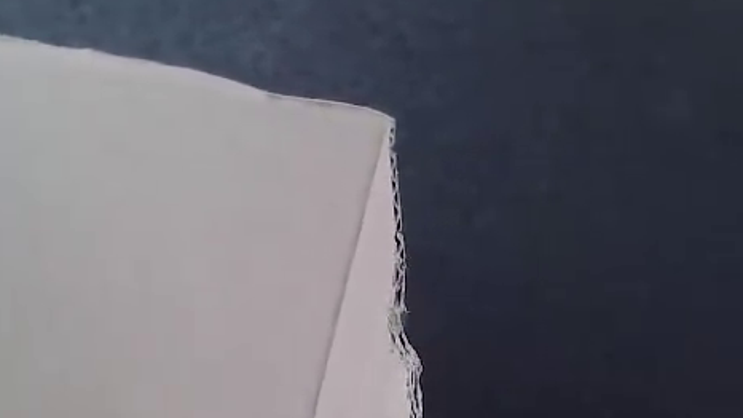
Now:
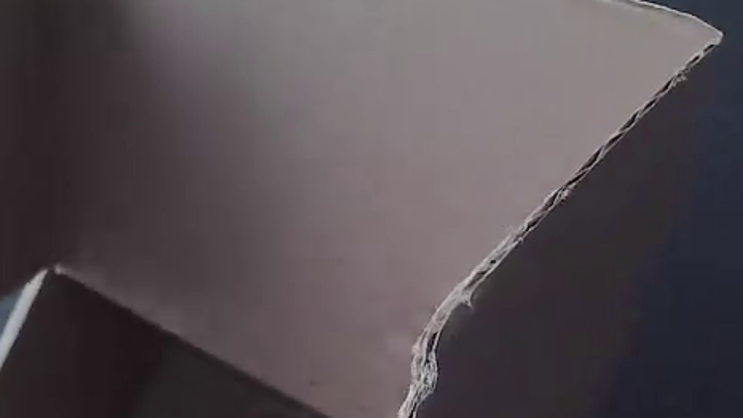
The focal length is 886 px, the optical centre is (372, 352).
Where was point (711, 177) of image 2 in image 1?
[421, 237]
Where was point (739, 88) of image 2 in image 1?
[459, 130]
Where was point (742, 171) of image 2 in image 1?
[457, 225]
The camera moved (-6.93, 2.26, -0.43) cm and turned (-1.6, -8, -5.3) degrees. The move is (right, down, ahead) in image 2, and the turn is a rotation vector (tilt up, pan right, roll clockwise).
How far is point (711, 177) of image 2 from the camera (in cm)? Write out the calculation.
Same point in image 1: (421, 237)
Lens distortion: too large to triangulate
Depth by eye: about 32.6 cm
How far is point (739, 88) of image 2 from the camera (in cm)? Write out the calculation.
Same point in image 1: (459, 130)
Lens distortion: too large to triangulate
Depth by eye: about 33.6 cm
